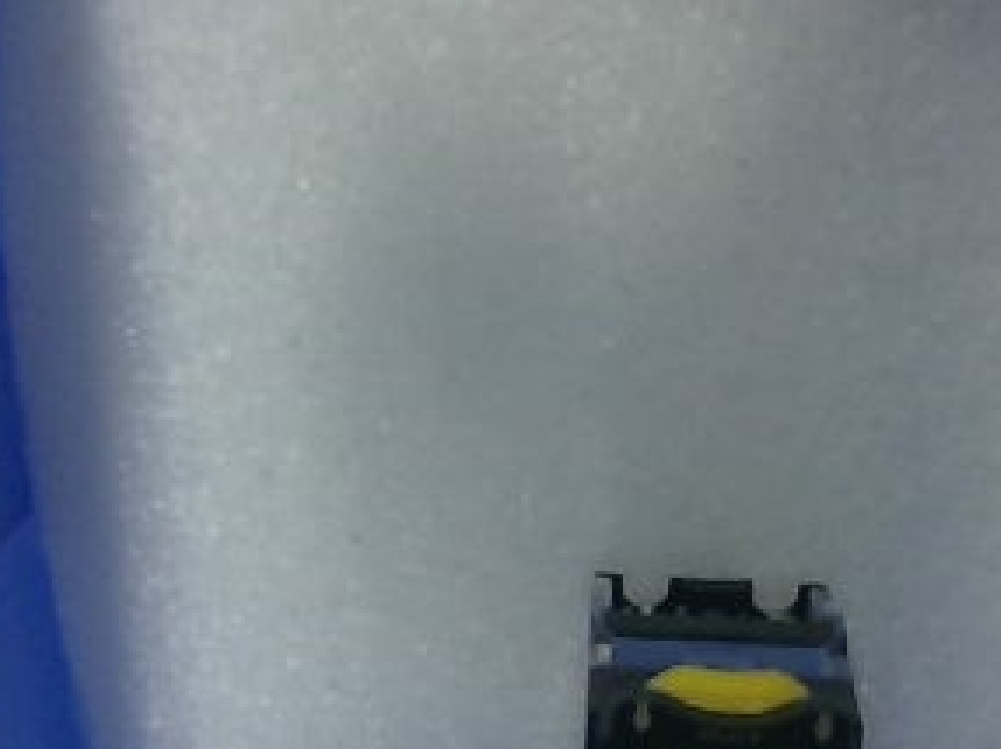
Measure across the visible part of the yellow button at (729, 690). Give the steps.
Physical size ≈ 1.7 cm
Opposite edges: (649, 687), (810, 695)
Size in the image = √((810 − 649)² + (695 − 687)²) = 161 px
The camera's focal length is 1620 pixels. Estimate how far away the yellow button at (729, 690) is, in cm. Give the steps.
Depth = focal length × physical size ÷ size in the image = 1620 × 1.7 ÷ 161 = 17.1 cm
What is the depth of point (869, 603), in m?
0.204
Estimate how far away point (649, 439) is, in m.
0.197
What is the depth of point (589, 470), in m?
0.198
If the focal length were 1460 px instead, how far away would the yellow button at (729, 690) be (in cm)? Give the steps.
Depth = focal length × physical size ÷ size in the image = 1460 × 1.7 ÷ 161 = 15.4 cm
